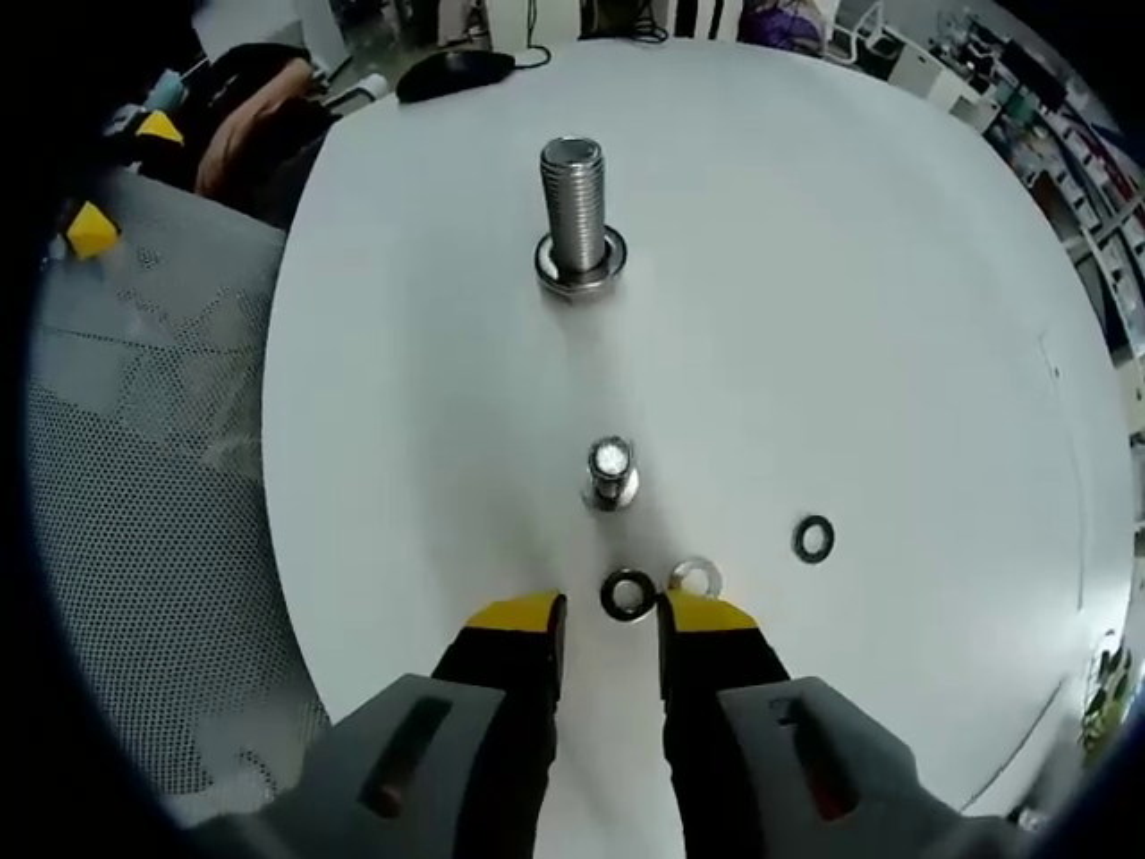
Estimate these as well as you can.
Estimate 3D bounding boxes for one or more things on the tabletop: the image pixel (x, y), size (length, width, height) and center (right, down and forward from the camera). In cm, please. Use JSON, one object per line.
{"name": "silver metal bolt", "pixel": [580, 255], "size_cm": [3.5, 2.3, 7.3], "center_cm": [0.2, -6.8, 12.4]}

